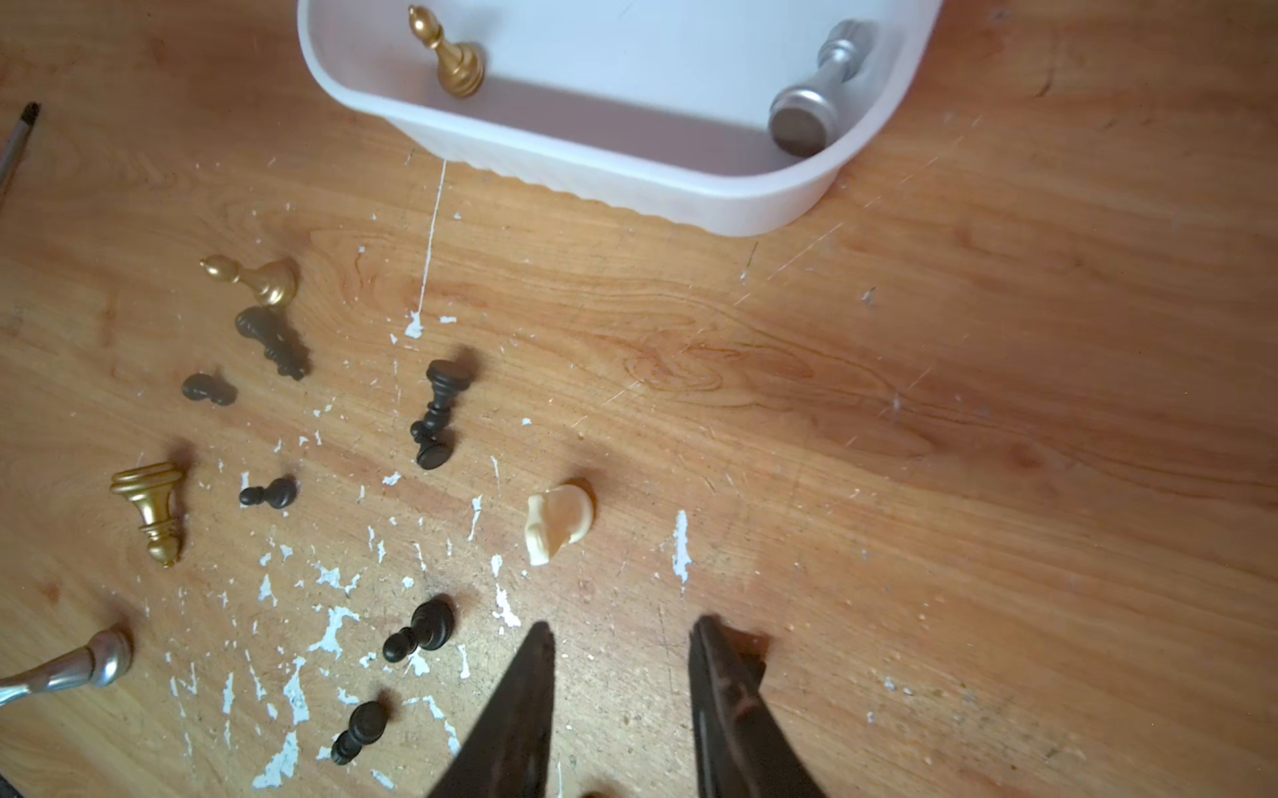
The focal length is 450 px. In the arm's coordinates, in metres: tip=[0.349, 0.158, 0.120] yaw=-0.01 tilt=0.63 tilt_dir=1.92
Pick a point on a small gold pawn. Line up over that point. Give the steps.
Small gold pawn: pixel (459, 56)
Where the gripper would land: (688, 543)
Offset right in the image ≈ -0.113 m
Offset up in the image ≈ 0.226 m
Image right, in the arm's axes = (cos(yaw), sin(yaw)) = (cos(-0.01), sin(-0.01)) = (1.000, -0.010)
Image up, in the arm's axes = (-sin(yaw), cos(yaw)) = (0.010, 1.000)
Move = offset right * image right + offset up * image up = -0.113 * (1.000, -0.010) + 0.226 * (0.010, 1.000) = (-0.111, 0.227) m
Target = tip + move = (0.349, 0.158) + (-0.111, 0.227) = (0.238, 0.385) m
Distance to move = sqrt((-0.111)^2 + 0.227^2) = 0.253 m
Already lined up (within 0.02 m)? 0.253 >= 0.02, so no
